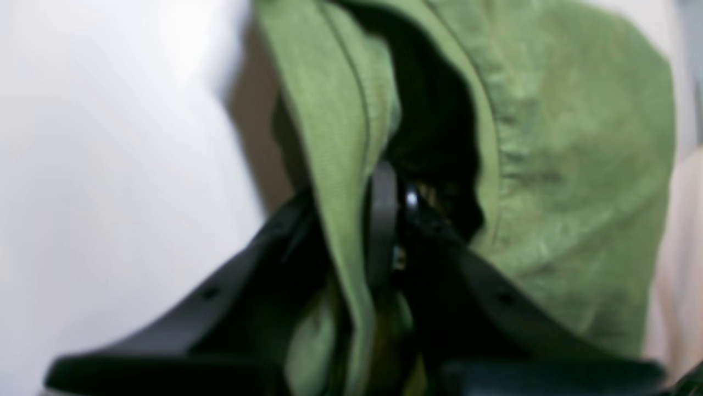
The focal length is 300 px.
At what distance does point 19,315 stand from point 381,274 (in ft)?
0.331

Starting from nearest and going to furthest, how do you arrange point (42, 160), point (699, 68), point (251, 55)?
point (42, 160) → point (251, 55) → point (699, 68)

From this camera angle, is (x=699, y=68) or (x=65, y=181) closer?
(x=65, y=181)

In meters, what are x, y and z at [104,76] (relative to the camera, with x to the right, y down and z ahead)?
(-0.076, -0.037, 0.088)

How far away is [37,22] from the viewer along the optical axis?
0.081 meters

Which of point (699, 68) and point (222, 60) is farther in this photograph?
point (699, 68)

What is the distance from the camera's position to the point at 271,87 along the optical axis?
0.109 meters

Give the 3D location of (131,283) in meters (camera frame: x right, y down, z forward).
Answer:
(-0.069, 0.025, 0.091)

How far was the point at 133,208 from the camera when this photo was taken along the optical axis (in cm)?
9.1

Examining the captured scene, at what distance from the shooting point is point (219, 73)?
0.102 metres

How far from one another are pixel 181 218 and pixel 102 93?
0.043 m

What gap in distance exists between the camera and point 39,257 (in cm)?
8.0

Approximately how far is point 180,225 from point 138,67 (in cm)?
5.1

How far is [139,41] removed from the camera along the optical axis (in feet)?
0.302

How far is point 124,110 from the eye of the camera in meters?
0.090

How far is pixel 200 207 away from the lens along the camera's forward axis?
0.325 ft

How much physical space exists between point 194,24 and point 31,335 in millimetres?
103
